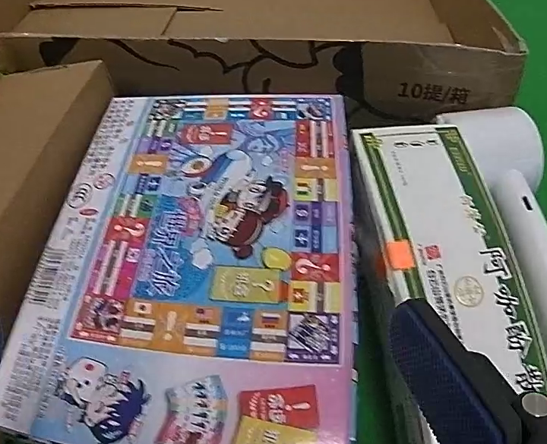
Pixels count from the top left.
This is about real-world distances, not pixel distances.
The distance from point x=308, y=313 to point x=17, y=81 is 23.6 centimetres.
Of point x=295, y=335 and point x=17, y=291, the camera is farther from point x=17, y=291.
Of the two, point x=308, y=313 and point x=17, y=81, the one nearest the camera is point x=308, y=313.
A string stretched from point x=396, y=400 to point x=295, y=335 would measure 7.2 centimetres.
